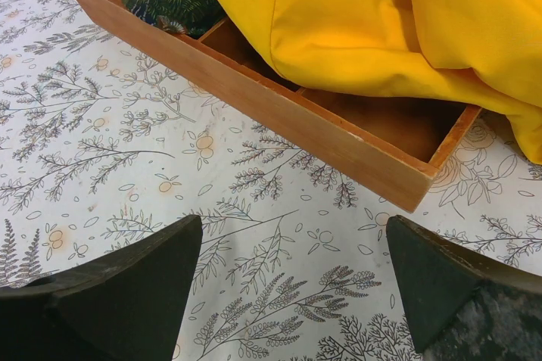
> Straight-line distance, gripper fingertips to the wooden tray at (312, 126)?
Roughly 7.0 centimeters.
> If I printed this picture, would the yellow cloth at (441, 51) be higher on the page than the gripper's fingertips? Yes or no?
Yes.
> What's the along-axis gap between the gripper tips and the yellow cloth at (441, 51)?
Approx. 7.0 centimeters.
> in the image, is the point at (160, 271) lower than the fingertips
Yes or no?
Yes.
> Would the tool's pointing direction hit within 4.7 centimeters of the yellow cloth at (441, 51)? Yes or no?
No
